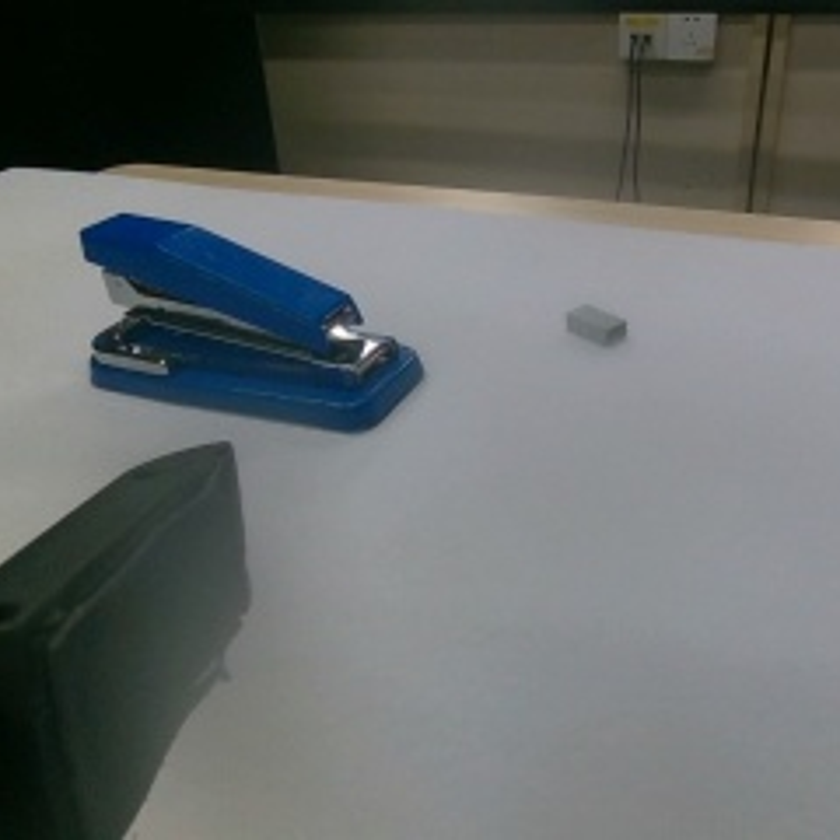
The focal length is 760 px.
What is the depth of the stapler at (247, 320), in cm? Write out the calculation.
Actual span ≈ 5.7 cm
Opposite edges: (231, 406), (261, 255)
Apparent span = sqrt((261 - 231)^2 + (406 - 255)^2) = 154 px
Distance from the camera = focal length * actual span / apparent span = 760 * 5.7 / 154 = 28.1 cm
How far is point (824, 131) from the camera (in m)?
1.376
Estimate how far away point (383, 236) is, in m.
0.430
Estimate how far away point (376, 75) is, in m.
1.549
